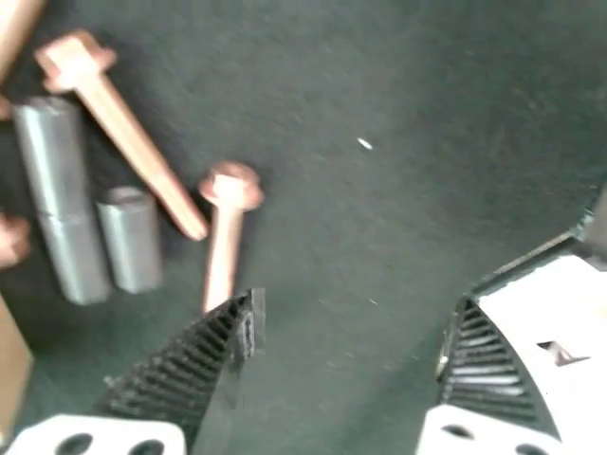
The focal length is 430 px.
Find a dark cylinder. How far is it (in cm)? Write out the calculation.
Position in the image: (127, 209)
Endpoints: (107, 245), (159, 232)
Span in the image = sqrt((159 - 107)**2 + (245 - 232)**2) = 54 px
True span ~ 2.1 cm
Depth = focal length * true span / span in the image = 430 * 2.1 / 54 = 16.7 cm
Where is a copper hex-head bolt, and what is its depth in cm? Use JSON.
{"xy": [13, 227], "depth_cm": 17.0}
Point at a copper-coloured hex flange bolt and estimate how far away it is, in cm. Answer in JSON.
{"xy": [230, 187], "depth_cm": 16.3}
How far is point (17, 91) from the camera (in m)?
0.149
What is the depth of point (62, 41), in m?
0.139
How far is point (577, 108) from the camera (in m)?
0.178
